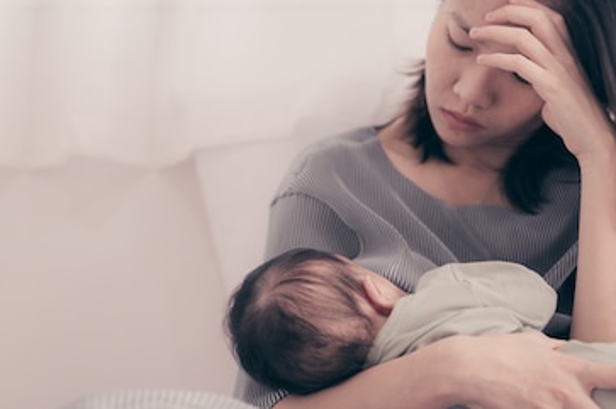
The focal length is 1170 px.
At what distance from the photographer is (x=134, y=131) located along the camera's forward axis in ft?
5.60

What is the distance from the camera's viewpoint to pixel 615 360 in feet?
3.77

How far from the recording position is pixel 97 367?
67.7 inches

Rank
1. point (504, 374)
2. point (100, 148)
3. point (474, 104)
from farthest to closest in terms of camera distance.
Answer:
point (100, 148) → point (474, 104) → point (504, 374)

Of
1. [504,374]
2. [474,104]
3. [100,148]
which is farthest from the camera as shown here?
[100,148]

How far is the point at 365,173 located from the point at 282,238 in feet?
0.48

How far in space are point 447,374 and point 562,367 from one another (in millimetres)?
109

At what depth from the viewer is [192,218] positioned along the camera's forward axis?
1.74m

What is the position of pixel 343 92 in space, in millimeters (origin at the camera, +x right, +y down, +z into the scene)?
(52, -164, 1711)

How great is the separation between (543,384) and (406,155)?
0.52 m

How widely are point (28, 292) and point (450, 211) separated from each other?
2.11 feet

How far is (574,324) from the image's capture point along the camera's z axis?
1397 mm

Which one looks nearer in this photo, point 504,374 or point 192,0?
point 504,374

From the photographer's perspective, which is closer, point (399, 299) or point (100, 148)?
point (399, 299)

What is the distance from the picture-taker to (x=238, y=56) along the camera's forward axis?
171 cm

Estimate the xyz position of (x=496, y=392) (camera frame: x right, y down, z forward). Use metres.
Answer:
(0.18, 0.18, 1.12)

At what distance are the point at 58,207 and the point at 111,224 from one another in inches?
3.3

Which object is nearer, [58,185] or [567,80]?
[567,80]

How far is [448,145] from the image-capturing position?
156 centimetres

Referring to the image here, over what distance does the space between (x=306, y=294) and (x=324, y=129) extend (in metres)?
0.54

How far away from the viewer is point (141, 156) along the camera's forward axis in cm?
171

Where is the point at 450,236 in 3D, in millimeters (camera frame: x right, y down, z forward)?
(182, 41, 1519)

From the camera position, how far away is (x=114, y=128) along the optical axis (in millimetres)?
1702
